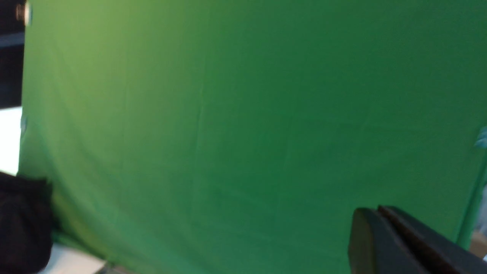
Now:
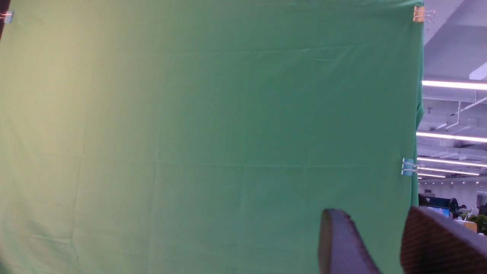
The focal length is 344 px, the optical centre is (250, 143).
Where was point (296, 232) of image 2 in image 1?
[339, 190]
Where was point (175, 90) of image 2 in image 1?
[211, 13]
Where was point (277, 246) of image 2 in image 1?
[317, 200]
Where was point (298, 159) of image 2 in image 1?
[352, 112]
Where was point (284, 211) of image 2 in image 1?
[329, 166]
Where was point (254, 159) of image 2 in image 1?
[300, 107]
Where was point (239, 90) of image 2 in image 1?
[289, 19]
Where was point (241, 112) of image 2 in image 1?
[289, 49]
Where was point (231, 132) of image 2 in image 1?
[276, 72]
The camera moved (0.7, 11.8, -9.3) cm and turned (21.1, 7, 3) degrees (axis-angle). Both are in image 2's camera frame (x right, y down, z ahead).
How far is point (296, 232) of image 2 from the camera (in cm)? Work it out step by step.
Same point in image 1: (339, 190)
Lens distortion: small
Corrected for the turn = (339, 190) rotated by (-21.1, -7, -3) degrees = (309, 325)
Disparity in y = 325 - 232 = 93 px
Pixels from centre = 325 - 143 = 182 px
Depth = (focal length · move down - pixels from centre · move ahead) / disparity = (344 · 11.8 - 182 · (-9.3)) / 93 = (4059.2 - (-1692.6)) / 93 = 5751.8 / 93 = 61.8 cm
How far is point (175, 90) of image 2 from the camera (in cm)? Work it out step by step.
Same point in image 1: (211, 13)
Lens distortion: small
Corrected for the turn = (211, 13) rotated by (-21.1, -7, -3) degrees = (168, 147)
Disparity in y = 147 - 90 = 57 px
Pixels from centre = 147 - 143 = 4 px
Depth = (focal length · move down - pixels from centre · move ahead) / disparity = (344 · 11.8 - 4 · (-9.3)) / 57 = (4059.2 - (-37.2)) / 57 = 4096.4 / 57 = 71.9 cm
